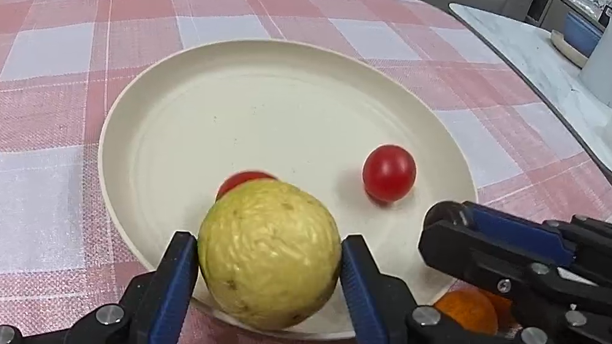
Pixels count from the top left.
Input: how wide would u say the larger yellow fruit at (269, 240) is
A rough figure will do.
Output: Somewhere near 5 cm.
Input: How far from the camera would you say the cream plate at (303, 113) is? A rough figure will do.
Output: The depth is 24 cm.
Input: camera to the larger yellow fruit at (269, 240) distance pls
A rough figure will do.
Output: Its depth is about 10 cm.
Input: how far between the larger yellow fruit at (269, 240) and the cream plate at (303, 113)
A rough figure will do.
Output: roughly 14 cm
